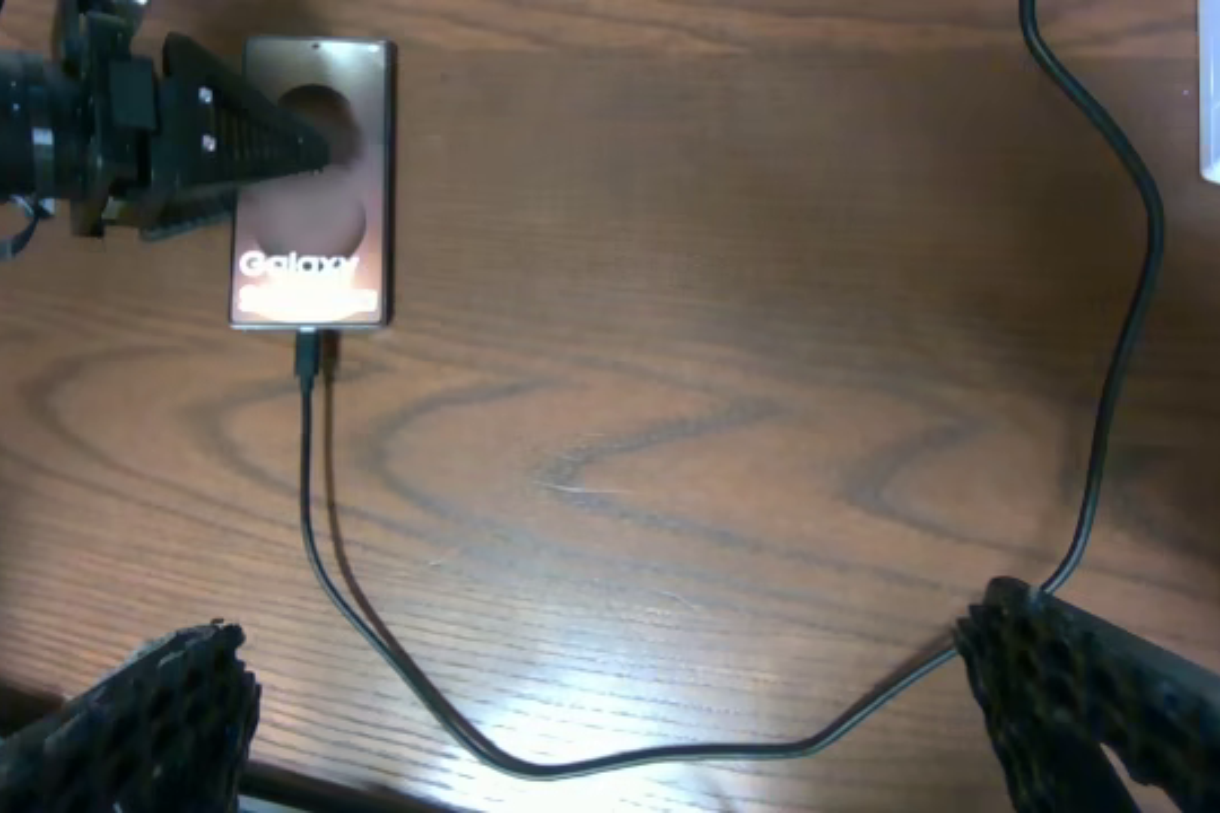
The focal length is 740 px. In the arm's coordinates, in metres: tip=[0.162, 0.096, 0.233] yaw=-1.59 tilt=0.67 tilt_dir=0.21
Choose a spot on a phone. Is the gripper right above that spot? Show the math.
Phone: pixel (310, 272)
Spot straight below the gripper: (672, 598)
Error right in the picture ≈ -0.184 m
Error up in the picture ≈ 0.162 m
Picture right, in the arm's axes = (cos(yaw), sin(yaw)) = (cos(-1.59), sin(-1.59)) = (-0.019, -1.000)
Picture up, in the arm's axes = (-sin(yaw), cos(yaw)) = (1.000, -0.019)
Move = error right * picture right + error up * picture up = -0.184 * (-0.019, -1.000) + 0.162 * (1.000, -0.019) = (0.165, 0.181) m
New position = tip + move = (0.162, 0.096) + (0.165, 0.181) = (0.327, 0.277) m
Length of the move = sqrt(0.165^2 + 0.181^2) = 0.245 m
Lined up (within 0.02 m)? 0.245 >= 0.02, so no
